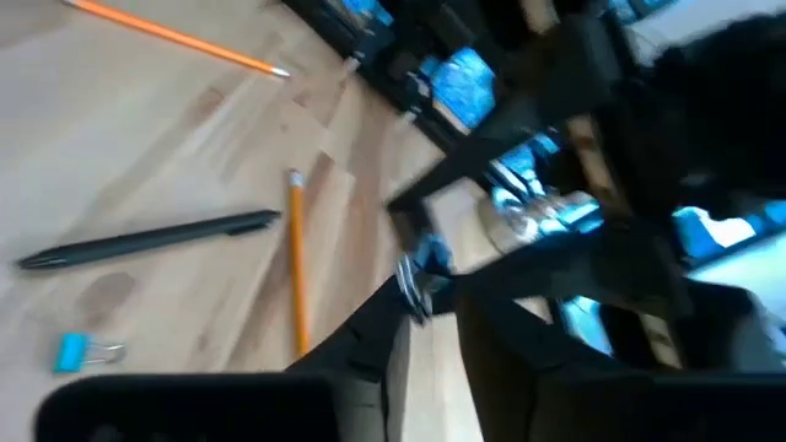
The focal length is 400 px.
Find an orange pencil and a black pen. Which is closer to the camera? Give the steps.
Orange pencil: at (189, 41), depth ≈ 32.8 cm
Black pen: at (62, 257), depth ≈ 17.7 cm
Comparison: 17.7 < 32.8
Answer: black pen
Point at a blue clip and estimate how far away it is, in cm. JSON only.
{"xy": [77, 345], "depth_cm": 16.7}
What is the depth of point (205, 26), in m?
0.35
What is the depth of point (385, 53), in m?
0.55
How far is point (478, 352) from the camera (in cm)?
8.7
